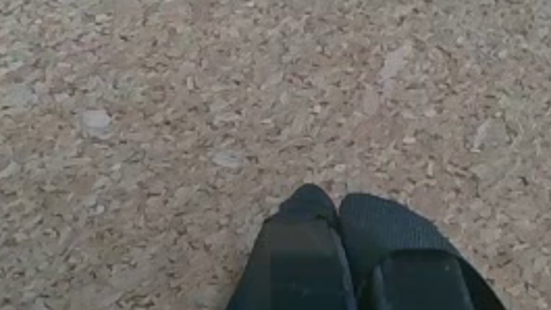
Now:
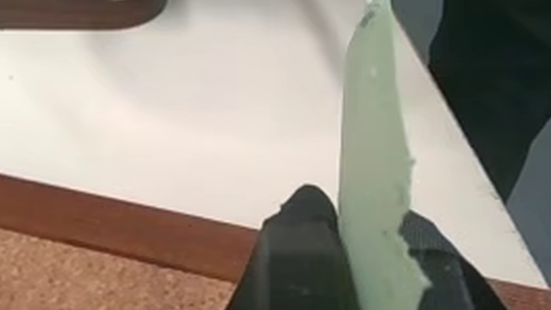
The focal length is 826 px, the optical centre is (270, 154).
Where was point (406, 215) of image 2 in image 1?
on the gripper
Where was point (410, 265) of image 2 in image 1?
on the gripper
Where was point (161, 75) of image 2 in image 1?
out of view
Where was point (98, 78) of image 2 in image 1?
out of view
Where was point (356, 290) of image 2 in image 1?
on the gripper
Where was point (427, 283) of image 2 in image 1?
on the gripper
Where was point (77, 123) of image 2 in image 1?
out of view
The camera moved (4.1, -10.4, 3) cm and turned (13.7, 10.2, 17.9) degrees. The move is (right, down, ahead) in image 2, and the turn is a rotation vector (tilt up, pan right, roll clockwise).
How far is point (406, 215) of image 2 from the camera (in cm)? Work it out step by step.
Same point in image 1: it moves with the camera, so can't triangulate
Depth ≈ 7.9 cm
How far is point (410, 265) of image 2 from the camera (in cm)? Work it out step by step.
Same point in image 1: it moves with the camera, so can't triangulate
Depth ≈ 7.2 cm
